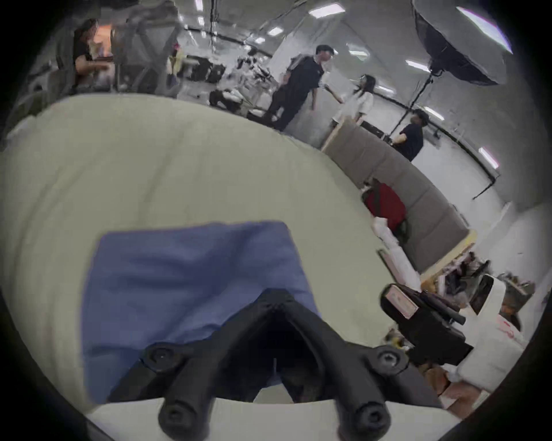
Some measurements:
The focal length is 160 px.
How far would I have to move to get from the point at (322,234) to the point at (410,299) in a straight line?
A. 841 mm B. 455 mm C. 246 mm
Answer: C.
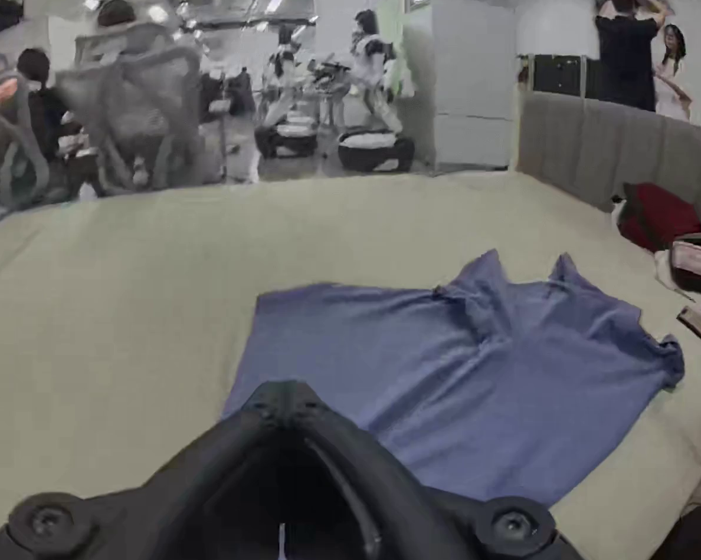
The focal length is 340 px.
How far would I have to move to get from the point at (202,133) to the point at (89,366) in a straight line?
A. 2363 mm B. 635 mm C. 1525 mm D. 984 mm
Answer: D.
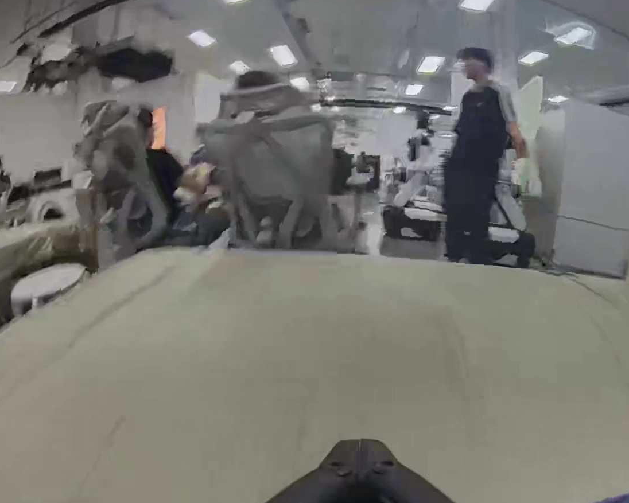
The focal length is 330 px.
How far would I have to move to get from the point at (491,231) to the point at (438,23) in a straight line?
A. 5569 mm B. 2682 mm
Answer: A.
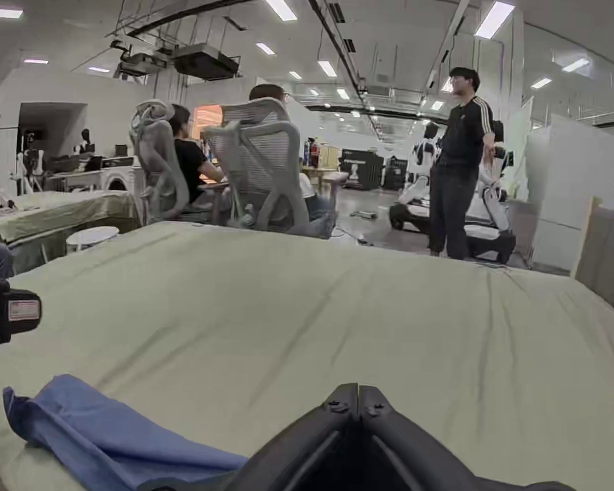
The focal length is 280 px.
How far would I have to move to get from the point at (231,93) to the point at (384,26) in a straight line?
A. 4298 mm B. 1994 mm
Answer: A.
